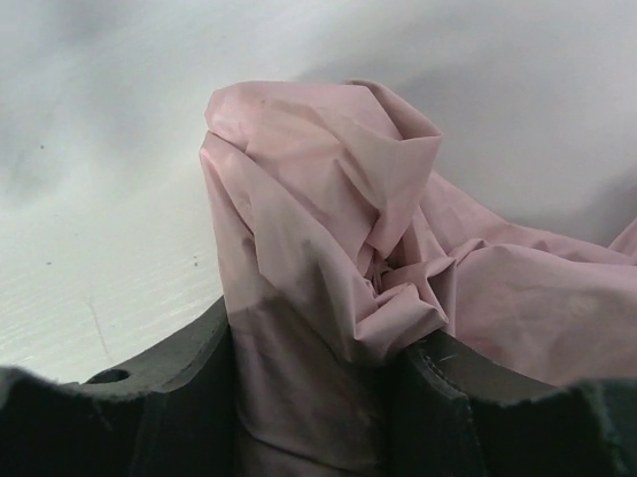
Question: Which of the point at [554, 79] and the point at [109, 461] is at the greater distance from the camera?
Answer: point at [554, 79]

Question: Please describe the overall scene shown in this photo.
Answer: A piece of pink fabric is bunched and folded between the dark fingers of a gripper. Behind it is a pale, whitish surface with a few small dark specks and soft shadows.

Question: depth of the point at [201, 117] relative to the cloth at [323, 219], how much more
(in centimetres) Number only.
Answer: 7.0

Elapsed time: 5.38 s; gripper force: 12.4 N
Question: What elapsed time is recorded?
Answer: The recorded elapsed time is 5.38 s.

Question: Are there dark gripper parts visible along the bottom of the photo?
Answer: Yes, dark gripper parts are visible along the bottom.

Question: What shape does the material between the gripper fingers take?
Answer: It forms an elongated, upright bundle with irregular folds.

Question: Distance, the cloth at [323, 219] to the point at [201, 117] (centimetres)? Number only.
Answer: 9.5

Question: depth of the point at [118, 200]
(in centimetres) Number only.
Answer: 17.4

